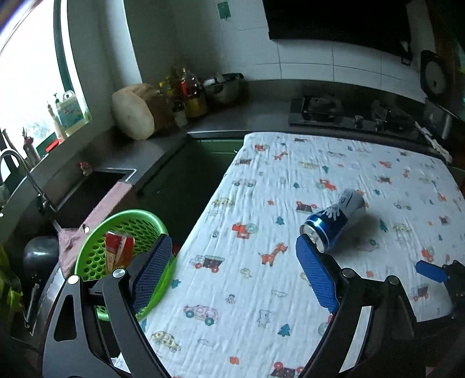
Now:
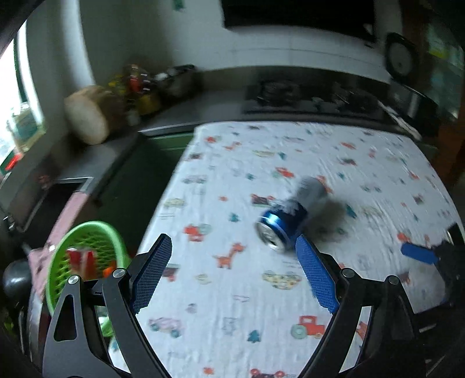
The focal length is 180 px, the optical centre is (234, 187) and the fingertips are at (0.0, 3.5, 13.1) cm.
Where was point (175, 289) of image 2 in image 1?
[216, 280]
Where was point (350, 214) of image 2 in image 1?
[382, 228]
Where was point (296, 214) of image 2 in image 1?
[337, 219]
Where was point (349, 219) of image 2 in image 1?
[381, 232]
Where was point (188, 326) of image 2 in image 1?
[223, 316]
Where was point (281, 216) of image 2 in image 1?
[324, 220]
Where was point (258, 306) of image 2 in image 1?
[293, 302]
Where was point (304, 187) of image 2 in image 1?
[345, 197]
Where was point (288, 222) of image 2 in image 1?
[330, 227]
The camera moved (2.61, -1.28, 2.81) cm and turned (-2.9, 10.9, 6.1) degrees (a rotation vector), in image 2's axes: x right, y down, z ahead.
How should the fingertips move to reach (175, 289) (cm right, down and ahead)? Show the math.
In image 1: (216, 280)
Lens distortion: too large to triangulate
Depth by eye ≈ 21.7 cm
Right of the camera ≈ -8.5 cm
Down from the camera ≈ 14.5 cm
Offset = (right, down, depth) − fingertips = (-8.5, 14.5, 21.7) − (0.0, 3.5, 13.1) = (-8.5, 11.0, 8.6) cm
Between the fingers? no
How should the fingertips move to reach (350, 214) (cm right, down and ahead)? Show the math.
In image 1: (382, 228)
Lens distortion: too large to triangulate
Depth by eye ≈ 26.2 cm
Right of the camera ≈ 20.2 cm
Down from the camera ≈ 4.7 cm
Offset = (right, down, depth) − fingertips = (20.2, 4.7, 26.2) − (0.0, 3.5, 13.1) = (20.2, 1.2, 13.1) cm
Between the fingers? no
